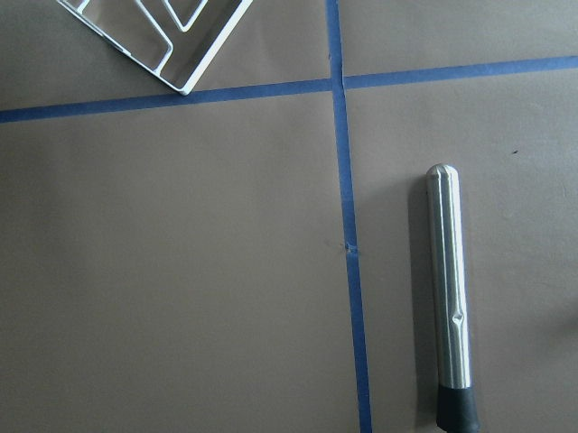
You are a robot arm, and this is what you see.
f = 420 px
Could you check if the spot at x=92, y=68 is closer to the camera than 200 mm?
[A] Yes
[B] No
=> [B]
Say the depth of the spot at x=364, y=205.
[A] 208 mm
[B] 559 mm
[C] 341 mm
[D] 917 mm
=> [C]
How far off is the spot at x=401, y=120 from whoever took this picture?
[A] 207 mm
[B] 549 mm
[C] 337 mm
=> [C]
how far away is the spot at x=463, y=226 from the camera in this shot
[A] 107 mm
[B] 340 mm
[C] 606 mm
[D] 191 mm
=> [B]
Guess how far the spot at x=404, y=129 is from the lens.
[A] 337 mm
[B] 183 mm
=> [A]
